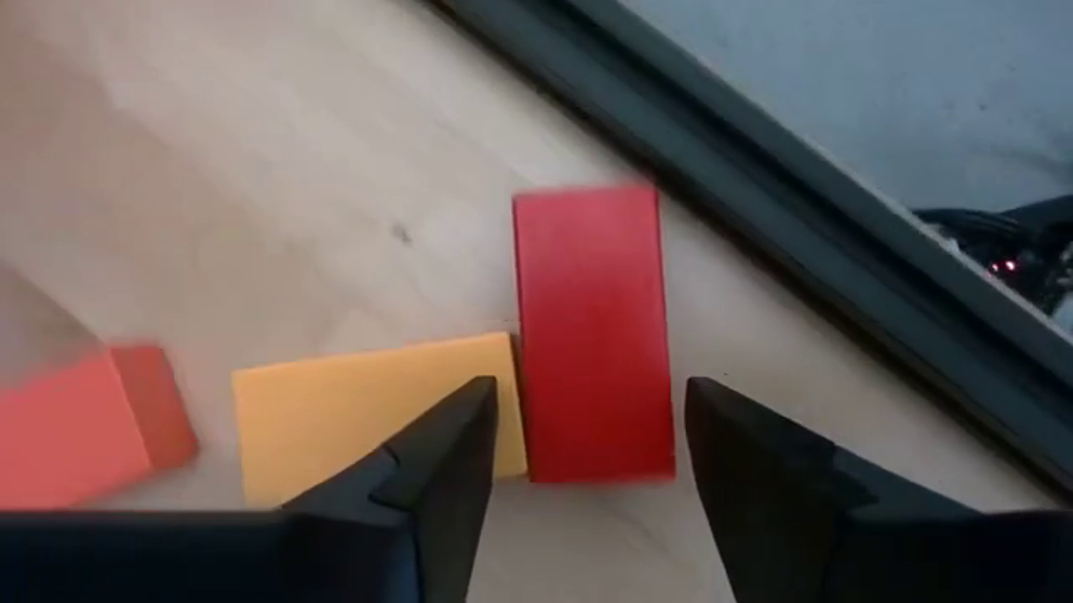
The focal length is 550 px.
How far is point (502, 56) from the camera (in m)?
0.113
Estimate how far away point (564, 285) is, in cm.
9.9
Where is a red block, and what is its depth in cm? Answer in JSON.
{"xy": [587, 231], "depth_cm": 9.8}
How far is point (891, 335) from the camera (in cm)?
9.6
